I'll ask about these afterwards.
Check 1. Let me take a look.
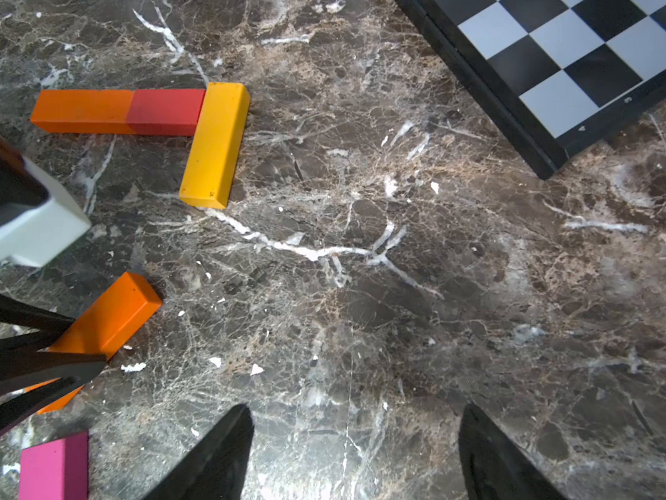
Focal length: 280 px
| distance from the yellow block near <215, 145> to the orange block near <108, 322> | 13 cm |
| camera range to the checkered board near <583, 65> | 16 cm |
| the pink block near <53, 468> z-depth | 17 cm |
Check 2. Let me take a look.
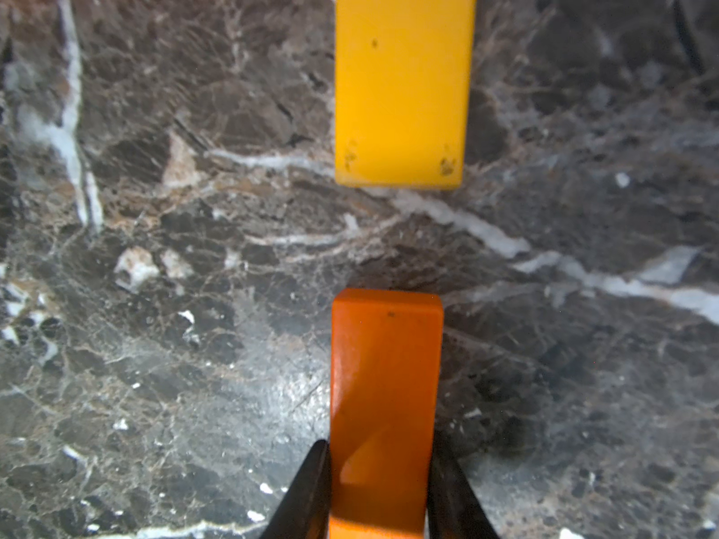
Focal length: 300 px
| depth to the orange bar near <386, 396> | 8 cm |
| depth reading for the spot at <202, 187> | 10 cm |
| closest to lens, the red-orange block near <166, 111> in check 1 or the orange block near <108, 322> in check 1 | the orange block |
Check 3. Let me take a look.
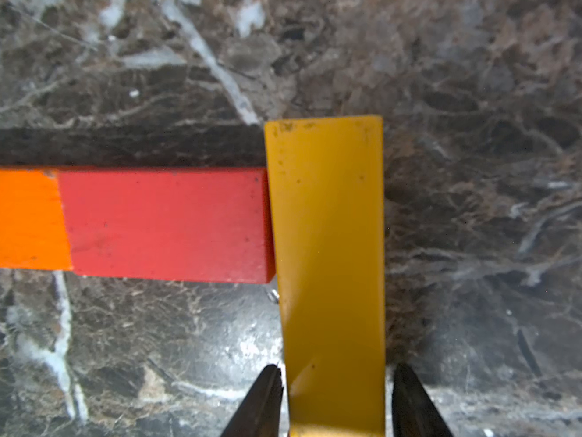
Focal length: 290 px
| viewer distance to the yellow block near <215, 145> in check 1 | 21 cm |
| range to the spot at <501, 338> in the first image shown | 16 cm |
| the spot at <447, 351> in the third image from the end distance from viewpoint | 16 cm |
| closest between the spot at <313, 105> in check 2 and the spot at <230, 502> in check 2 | the spot at <313, 105> in check 2 |
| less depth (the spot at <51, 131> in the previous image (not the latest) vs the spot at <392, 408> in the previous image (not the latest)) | the spot at <392, 408> in the previous image (not the latest) |
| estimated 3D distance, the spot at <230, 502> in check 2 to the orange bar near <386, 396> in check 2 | 8 cm |
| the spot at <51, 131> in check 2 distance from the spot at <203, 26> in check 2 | 6 cm |
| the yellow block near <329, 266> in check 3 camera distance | 8 cm |
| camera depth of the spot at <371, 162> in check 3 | 7 cm |
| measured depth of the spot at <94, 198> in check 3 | 9 cm |
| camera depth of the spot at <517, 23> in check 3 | 7 cm |
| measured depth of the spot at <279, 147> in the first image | 22 cm |
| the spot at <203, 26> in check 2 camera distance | 9 cm |
